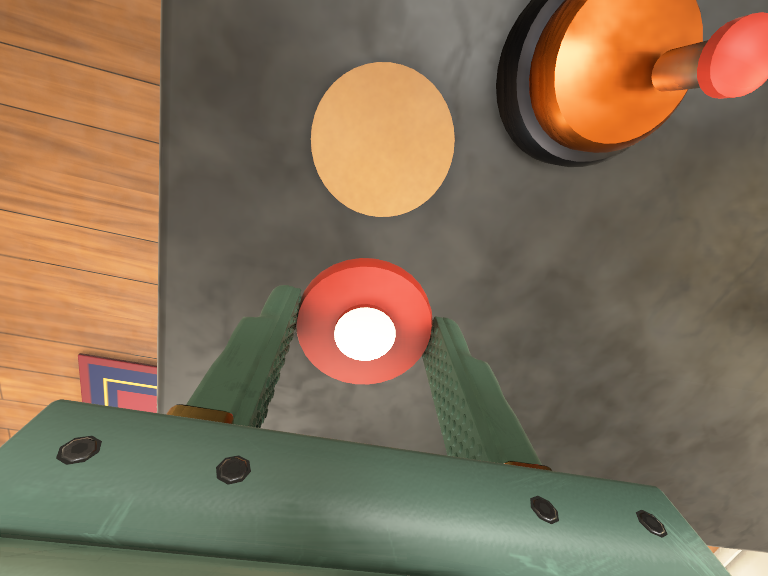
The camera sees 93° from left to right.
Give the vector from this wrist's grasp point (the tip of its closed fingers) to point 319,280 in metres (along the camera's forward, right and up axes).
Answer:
(-0.015, -0.016, 0.017)

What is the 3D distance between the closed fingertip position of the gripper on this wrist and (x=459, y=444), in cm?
6.5

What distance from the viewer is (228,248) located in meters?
0.25

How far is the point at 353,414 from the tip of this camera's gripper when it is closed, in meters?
0.19

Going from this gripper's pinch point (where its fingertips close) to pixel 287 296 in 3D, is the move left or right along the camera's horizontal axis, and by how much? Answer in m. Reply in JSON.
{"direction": "left", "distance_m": 0.027}

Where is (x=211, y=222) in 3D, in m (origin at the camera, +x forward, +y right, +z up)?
(0.244, -0.117, 0.044)

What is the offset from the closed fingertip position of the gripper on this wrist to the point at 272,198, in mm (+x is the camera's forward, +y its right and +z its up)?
(88, -66, 74)

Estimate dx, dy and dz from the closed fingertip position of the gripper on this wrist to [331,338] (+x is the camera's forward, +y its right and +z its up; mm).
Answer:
(-7, -13, -6)

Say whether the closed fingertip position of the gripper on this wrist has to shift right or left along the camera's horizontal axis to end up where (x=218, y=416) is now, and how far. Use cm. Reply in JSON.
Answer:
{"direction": "left", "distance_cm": 2.5}

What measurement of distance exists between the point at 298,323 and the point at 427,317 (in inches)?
2.01

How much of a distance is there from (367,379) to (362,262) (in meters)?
0.05

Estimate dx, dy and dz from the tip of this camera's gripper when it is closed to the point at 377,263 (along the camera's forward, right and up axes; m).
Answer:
(-0.015, 0.006, 0.024)

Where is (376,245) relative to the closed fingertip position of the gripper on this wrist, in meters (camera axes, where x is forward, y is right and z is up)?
(0.105, 0.003, 0.045)

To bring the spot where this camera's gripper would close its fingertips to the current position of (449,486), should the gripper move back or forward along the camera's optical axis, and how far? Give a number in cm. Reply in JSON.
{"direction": "back", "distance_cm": 9.2}

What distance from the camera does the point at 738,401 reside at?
33.7 centimetres

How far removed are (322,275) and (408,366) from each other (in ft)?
0.17

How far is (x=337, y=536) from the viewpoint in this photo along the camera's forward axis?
4.8 centimetres

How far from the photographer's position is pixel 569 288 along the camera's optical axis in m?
0.28

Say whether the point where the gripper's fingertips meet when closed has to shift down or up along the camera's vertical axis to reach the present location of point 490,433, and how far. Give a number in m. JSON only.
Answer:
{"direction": "down", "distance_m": 0.023}

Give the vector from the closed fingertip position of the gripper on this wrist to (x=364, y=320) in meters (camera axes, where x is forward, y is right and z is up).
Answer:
(-0.013, 0.001, 0.002)
